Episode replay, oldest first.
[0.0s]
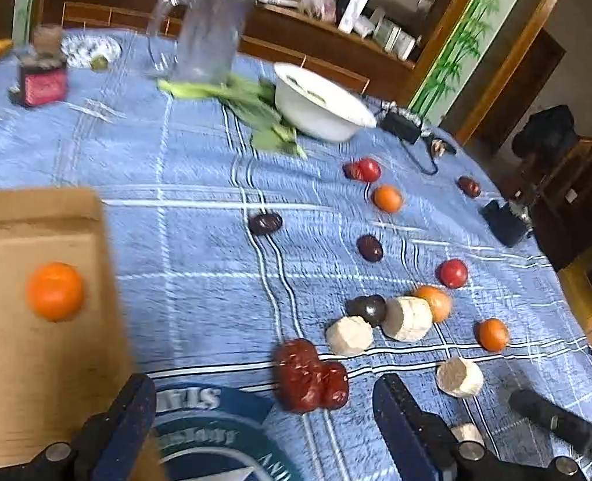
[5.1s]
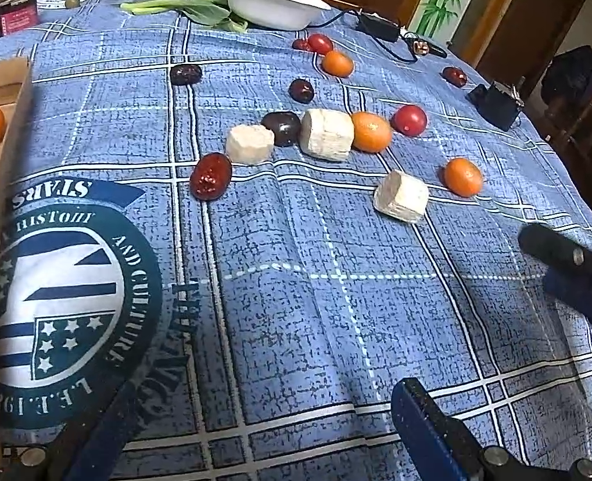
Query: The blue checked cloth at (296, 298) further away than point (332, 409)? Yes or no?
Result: Yes
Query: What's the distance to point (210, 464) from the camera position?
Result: 11.0 cm
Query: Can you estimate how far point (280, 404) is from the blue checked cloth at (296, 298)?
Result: 5.0 cm
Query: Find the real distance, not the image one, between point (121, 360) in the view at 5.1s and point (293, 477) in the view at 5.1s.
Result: 8.3 cm
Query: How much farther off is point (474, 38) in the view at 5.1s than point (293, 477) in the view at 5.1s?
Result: 79.6 cm
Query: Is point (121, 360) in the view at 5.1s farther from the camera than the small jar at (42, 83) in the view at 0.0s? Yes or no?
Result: No
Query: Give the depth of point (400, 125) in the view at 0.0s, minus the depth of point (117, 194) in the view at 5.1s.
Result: 42.1 cm
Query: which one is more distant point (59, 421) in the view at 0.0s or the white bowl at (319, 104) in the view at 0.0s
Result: The white bowl at (319, 104) in the view at 0.0s
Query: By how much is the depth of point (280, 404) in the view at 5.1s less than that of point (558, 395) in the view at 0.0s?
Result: 18.4 cm
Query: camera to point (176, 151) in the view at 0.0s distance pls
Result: 31.4 cm
